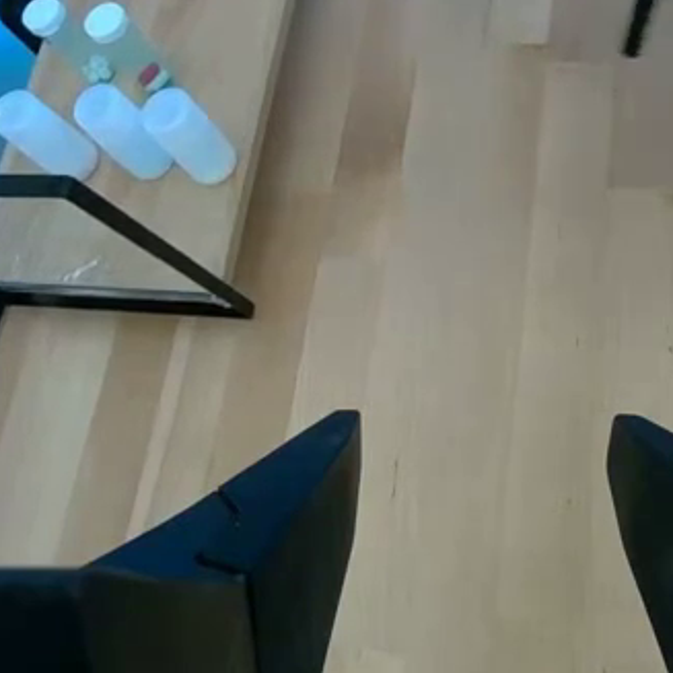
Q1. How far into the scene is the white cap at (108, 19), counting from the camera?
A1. about 41.7 cm

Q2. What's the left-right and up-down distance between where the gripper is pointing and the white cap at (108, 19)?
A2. left 21.4 cm; up 9.8 cm

